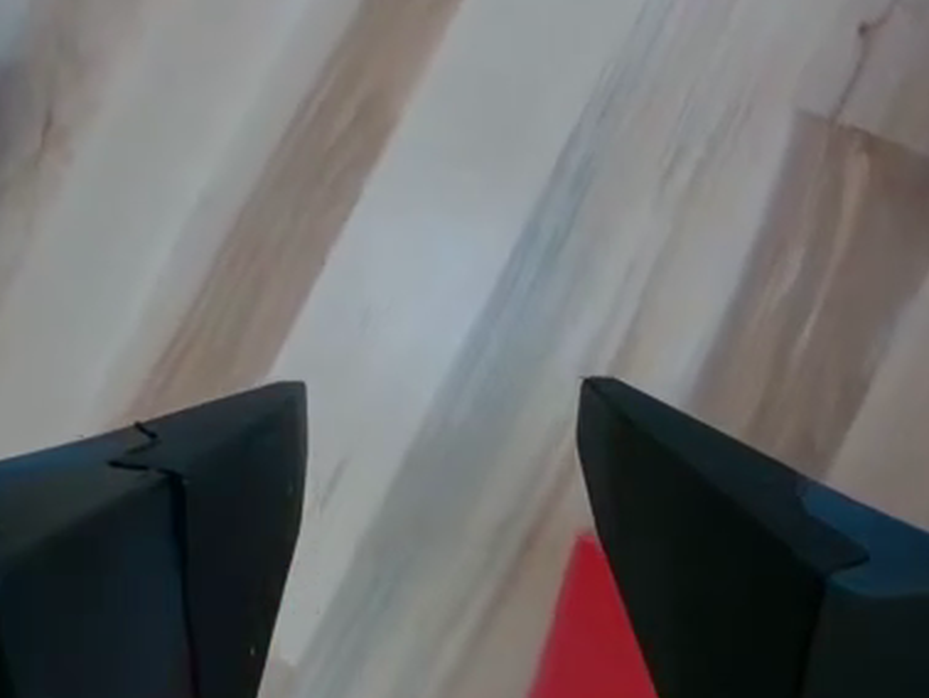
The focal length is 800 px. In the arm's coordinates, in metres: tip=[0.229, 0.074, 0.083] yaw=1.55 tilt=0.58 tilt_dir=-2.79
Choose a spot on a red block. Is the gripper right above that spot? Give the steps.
Red block: pixel (586, 627)
Spot straight below the gripper: (498, 424)
Error right in the picture ≈ 0.019 m
Error up in the picture ≈ -0.048 m
Picture right, in the arm's axes = (cos(yaw), sin(yaw)) = (cos(1.55), sin(1.55)) = (0.021, 1.000)
Picture up, in the arm's axes = (-sin(yaw), cos(yaw)) = (-1.000, 0.021)
Move = error right × picture right + error up × picture up = 0.019 × (0.021, 1.000) + (-0.048) × (-1.000, 0.021) = (0.048, 0.018) m
Goal = tip + move = (0.229, 0.074) + (0.048, 0.018) = (0.277, 0.092) m
Distance to move = √(0.048² + 0.018²) = 0.051 m
Lined up (within 0.02 m)? 0.051 ≥ 0.02, so no
